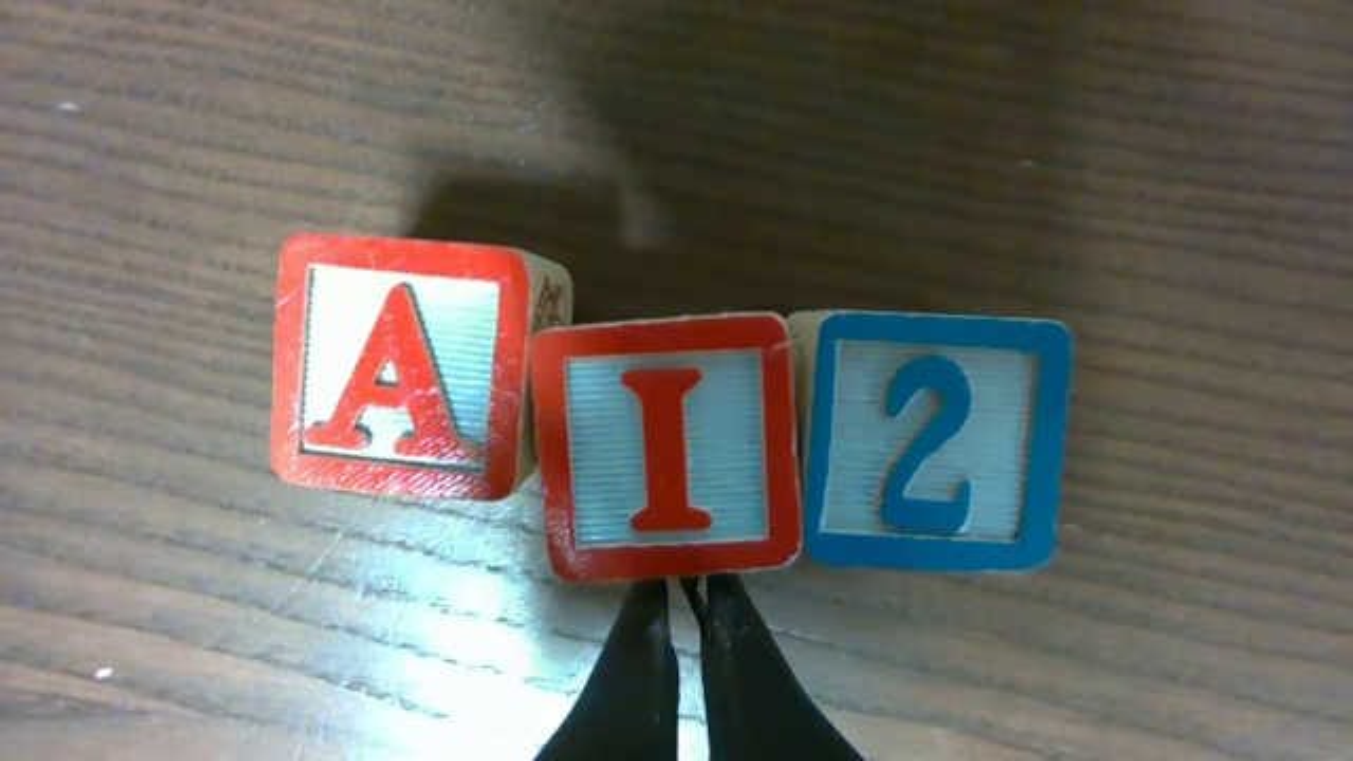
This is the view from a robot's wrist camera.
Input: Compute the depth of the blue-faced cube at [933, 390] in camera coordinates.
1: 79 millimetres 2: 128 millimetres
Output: 1
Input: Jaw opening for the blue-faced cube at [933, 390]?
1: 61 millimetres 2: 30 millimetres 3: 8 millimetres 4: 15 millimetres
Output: 2
